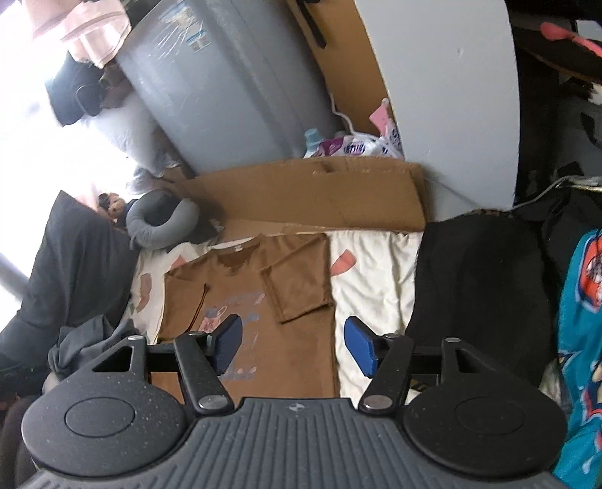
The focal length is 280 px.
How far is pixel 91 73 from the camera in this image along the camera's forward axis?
0.594 m

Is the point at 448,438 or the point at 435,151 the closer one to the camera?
the point at 448,438

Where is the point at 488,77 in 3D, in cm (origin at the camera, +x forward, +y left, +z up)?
(29.7, -30.0, 28.0)

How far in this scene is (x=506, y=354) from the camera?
1.105 ft

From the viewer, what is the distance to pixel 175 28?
474 mm

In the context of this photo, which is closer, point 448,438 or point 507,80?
point 448,438

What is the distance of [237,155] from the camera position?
805mm

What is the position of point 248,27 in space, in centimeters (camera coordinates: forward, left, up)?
(52.5, 12.3, 57.1)

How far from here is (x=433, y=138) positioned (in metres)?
0.446

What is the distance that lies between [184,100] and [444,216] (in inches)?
30.24

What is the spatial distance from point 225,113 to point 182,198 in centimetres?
46.6

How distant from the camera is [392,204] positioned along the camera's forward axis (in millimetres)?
591

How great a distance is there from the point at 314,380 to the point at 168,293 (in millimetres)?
573

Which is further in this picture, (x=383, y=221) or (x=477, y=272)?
(x=383, y=221)

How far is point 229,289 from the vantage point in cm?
78.0

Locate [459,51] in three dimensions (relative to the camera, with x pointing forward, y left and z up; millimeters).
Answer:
(288, -247, 310)

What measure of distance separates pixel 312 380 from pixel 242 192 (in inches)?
24.22

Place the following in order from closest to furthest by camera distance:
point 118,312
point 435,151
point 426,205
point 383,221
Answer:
1. point 435,151
2. point 426,205
3. point 383,221
4. point 118,312

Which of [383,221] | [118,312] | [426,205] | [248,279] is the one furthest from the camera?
[118,312]

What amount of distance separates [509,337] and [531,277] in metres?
0.116

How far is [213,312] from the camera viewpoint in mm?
755

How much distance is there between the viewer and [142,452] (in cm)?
3.7

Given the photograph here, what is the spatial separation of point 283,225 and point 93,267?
0.727 m
